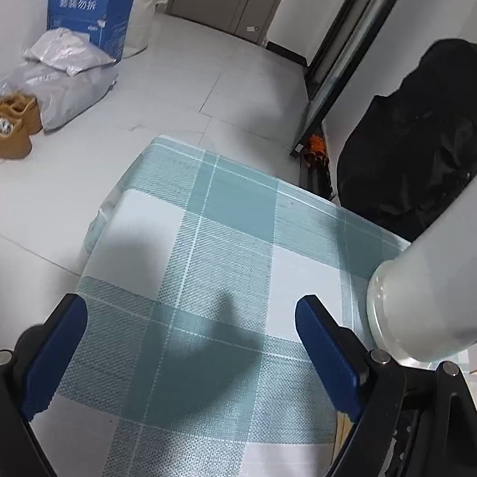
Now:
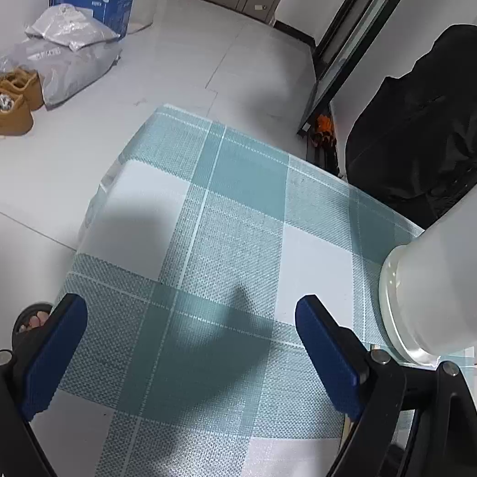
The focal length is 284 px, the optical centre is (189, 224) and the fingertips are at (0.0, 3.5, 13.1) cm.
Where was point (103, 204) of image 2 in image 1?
[104, 230]
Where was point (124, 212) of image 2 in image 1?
[124, 238]
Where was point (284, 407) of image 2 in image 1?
[276, 414]
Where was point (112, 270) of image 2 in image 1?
[115, 291]
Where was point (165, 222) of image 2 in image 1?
[162, 247]
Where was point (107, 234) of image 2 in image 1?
[109, 259]
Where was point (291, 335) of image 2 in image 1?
[282, 348]
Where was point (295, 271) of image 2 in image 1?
[284, 289]
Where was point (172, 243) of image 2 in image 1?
[169, 266]
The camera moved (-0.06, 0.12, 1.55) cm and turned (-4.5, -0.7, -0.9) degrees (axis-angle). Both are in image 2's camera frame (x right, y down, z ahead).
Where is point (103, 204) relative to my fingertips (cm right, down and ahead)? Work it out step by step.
In image 1: (104, 230)
Lens distortion: small
With the camera's turn undone = (104, 230) rotated by (4.5, 0.7, 0.9) degrees = (108, 206)
Disparity in x = 108 - 103 = 5 px, too small to triangulate
Depth by eye ≈ 16.4 cm
Right of the camera ≈ -5.2 cm
Down from the camera ≈ -1.2 cm
From the fingertips = (right, down, depth) - fingertips = (-5.2, -1.2, 16.4) - (0.0, 3.5, 13.1) = (-5.2, -4.7, 3.3) cm
Between the fingers? no
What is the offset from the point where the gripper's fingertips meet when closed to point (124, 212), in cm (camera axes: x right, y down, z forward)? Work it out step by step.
In image 1: (124, 238)
Lens distortion: small
With the camera's turn undone = (124, 238) rotated by (4.5, 0.7, 0.9) degrees = (128, 215)
Disparity in x = 128 - 124 = 4 px, too small to triangulate
Depth by eye ≈ 16.4 cm
Right of the camera = (x - centre x) × depth / focal length = (124 - 189) × 16.4 / 284 = -3.8 cm
Down from the camera = (y - centre y) × depth / focal length = (212 - 224) × 16.4 / 284 = -0.7 cm
From the fingertips = (right, down, depth) - fingertips = (-3.8, -0.7, 16.4) - (0.0, 3.5, 13.1) = (-3.8, -4.2, 3.3) cm
Between the fingers? no
